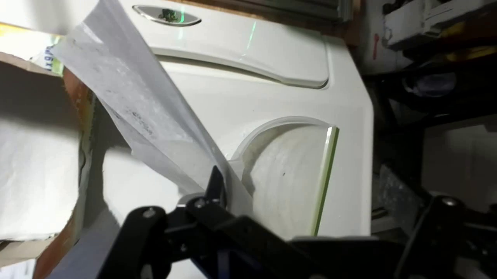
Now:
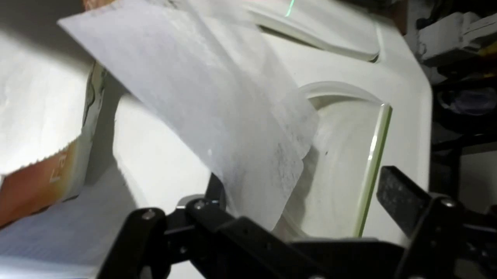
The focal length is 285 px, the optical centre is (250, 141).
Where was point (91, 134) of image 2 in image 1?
[85, 188]
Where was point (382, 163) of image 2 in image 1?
[332, 176]
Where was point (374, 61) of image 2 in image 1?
[324, 86]
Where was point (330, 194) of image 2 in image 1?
[289, 208]
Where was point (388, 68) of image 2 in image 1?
[335, 93]
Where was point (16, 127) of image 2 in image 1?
[22, 191]
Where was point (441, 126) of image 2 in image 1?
[407, 108]
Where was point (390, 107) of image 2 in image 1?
[336, 129]
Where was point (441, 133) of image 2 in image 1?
[408, 114]
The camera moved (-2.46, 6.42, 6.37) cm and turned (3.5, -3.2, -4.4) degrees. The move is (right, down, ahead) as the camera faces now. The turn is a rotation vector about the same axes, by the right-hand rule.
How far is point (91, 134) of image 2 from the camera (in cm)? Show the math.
Same point in image 1: (85, 188)
Lens distortion: small
With the camera's turn undone = (85, 188) rotated by (-3.5, 3.2, 4.4) degrees = (100, 192)
Parallax in y = 192 - 134 = 58 px
Pixels from centre = 192 - 141 = 51 px
Depth = (focal length * move down - pixels from centre * move ahead) / parallax = (285 * 6.42 - 51 * 6.37) / 58 = (1829.7 - 324.87) / 58 = 1504.83 / 58 = 25.9 cm
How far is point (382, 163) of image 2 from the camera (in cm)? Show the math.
Same point in image 1: (332, 176)
Lens distortion: small
With the camera's turn undone = (332, 176) rotated by (-3.5, 3.2, 4.4) degrees = (347, 202)
Parallax in y = 202 - 163 = 39 px
Pixels from centre = 202 - 141 = 61 px
Depth = (focal length * move down - pixels from centre * move ahead) / parallax = (285 * 6.42 - 61 * 6.37) / 39 = (1829.7 - 388.57) / 39 = 1441.13 / 39 = 37.0 cm
